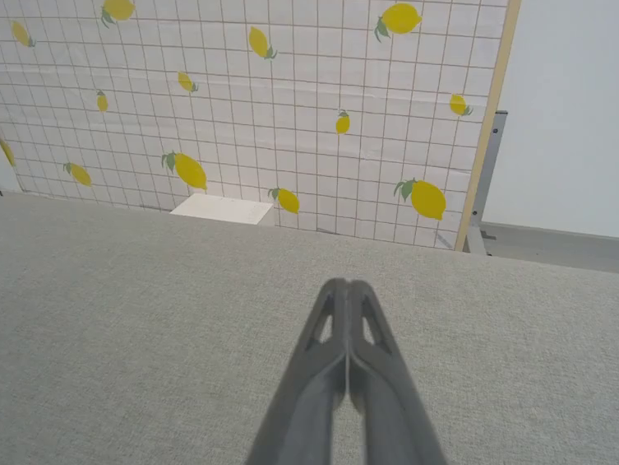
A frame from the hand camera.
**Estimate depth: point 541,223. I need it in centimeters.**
Roughly 103.5 cm

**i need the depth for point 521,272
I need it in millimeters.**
Roughly 393 mm

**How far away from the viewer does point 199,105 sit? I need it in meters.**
Roughly 0.951 m

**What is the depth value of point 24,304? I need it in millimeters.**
Roughly 345 mm

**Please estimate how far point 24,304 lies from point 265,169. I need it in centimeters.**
Roughly 68.4 cm

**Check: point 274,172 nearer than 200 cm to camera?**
Yes

